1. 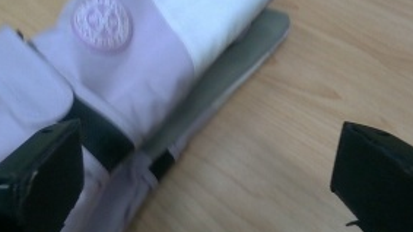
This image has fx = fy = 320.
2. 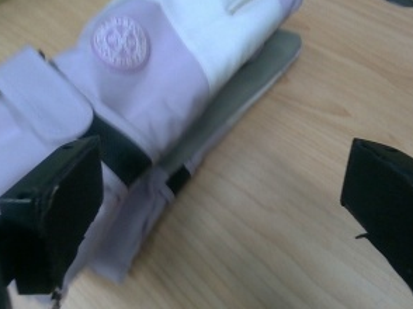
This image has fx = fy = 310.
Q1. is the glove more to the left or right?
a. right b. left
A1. b. left

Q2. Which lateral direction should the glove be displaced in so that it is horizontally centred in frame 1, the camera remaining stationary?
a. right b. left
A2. a. right

